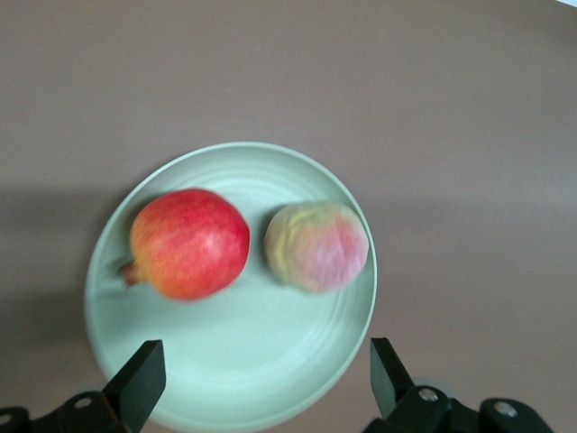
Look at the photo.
How long would a straight line from the red apple-like fruit seen at (188, 243) to the pale green plate seen at (243, 383) be? Measure in cm. Leave out the unit.
14.4
Which lies at a shorter distance from the camera: the pale green plate seen at (243, 383) or the surface at (489, 148)?
pale green plate seen at (243, 383)
What's the z-distance of the red apple-like fruit seen at (188, 243) from the camera? Measure in cm. Leave out the unit.
21.8
Which has the lower depth value, the surface at (258, 307) or the surface at (383, 386)?
surface at (383, 386)
Between the surface at (9, 228) and the surface at (460, 28), which is further from where the shot was taken?
surface at (460, 28)
Give me the depth of the surface at (1, 272). Measure in cm. Leave out the unit.
23.5
distance camera the surface at (155, 14)
Measure in cm. Leave out the unit.
26.1
Straight-line distance, the surface at (1, 272) to the surface at (489, 148)? Measure in cm. Leave out the unit.
45.4
